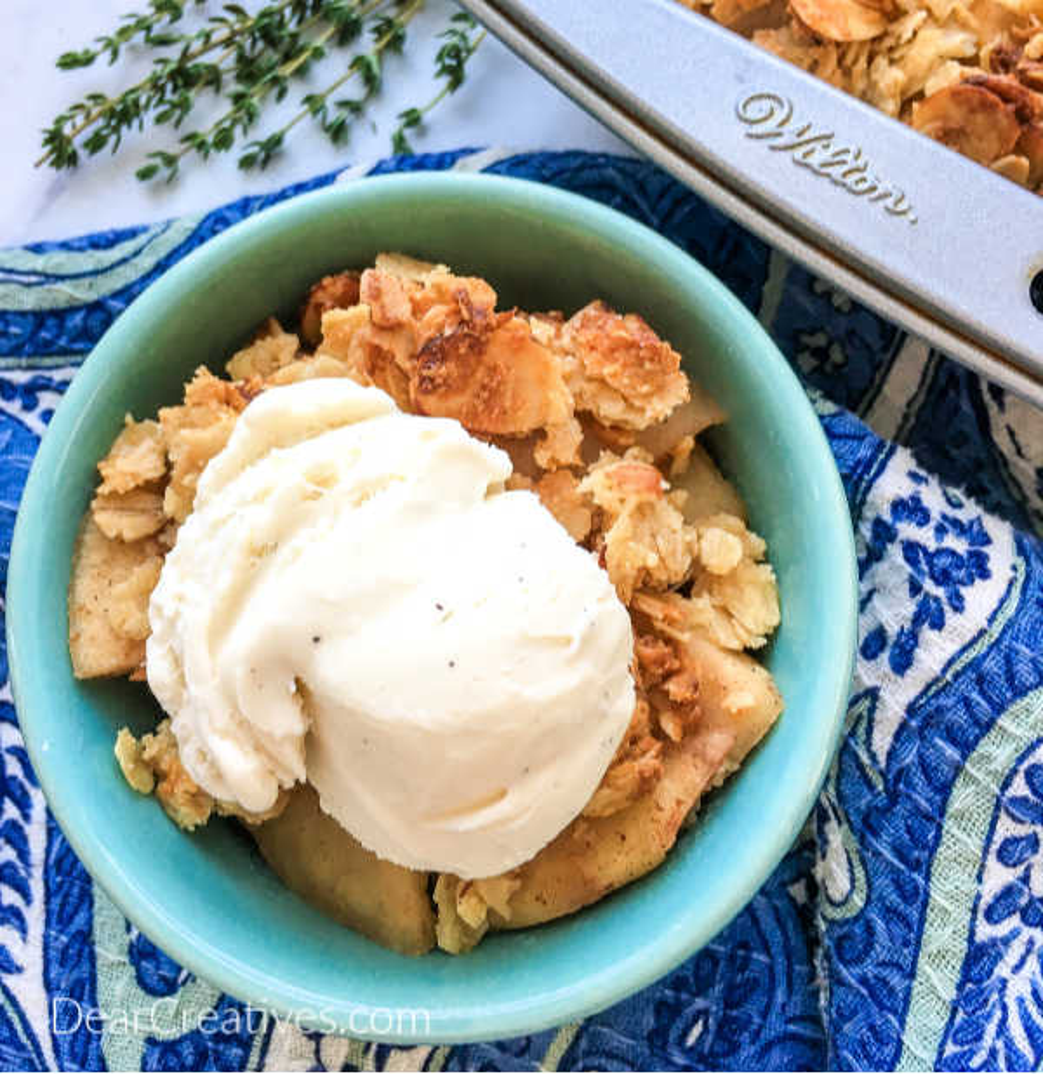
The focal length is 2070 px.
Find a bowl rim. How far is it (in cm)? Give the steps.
Pixel: (548, 1000)
Endpoints: (388, 1041), (478, 179)
Size in the image = sqrt((478 - 388)^2 + (1041 - 179)^2) = 867 px
Actual size: about 12.2 cm
Depth = focal length * actual size / size in the image = 2070 * 12.2 / 867 = 29.1 cm
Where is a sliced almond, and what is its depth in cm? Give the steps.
Pixel: (969, 122)
Endpoints: (916, 105), (1017, 138)
Size in the image = sqrt((1017 - 916)^2 + (138 - 105)^2) = 106 px
Actual size: about 1.6 cm
Depth = focal length * actual size / size in the image = 2070 * 1.6 / 106 = 31.2 cm
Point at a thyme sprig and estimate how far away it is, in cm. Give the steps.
Pixel: (445, 72)
Endpoints: (397, 152), (473, 19)
Size in the image = sqrt((473 - 397)^2 + (152 - 19)^2) = 153 px
Actual size: about 2.7 cm
Depth = focal length * actual size / size in the image = 2070 * 2.7 / 153 = 36.5 cm
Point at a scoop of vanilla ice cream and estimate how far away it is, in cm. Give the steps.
Pixel: (388, 633)
Endpoints: (207, 466), (579, 810)
Size in the image = sqrt((579 - 207)^2 + (810 - 466)^2) = 507 px
Actual size: about 6.8 cm
Depth = focal length * actual size / size in the image = 2070 * 6.8 / 507 = 27.8 cm
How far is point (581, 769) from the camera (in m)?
0.281
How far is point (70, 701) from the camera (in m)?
0.298
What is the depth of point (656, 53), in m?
0.321
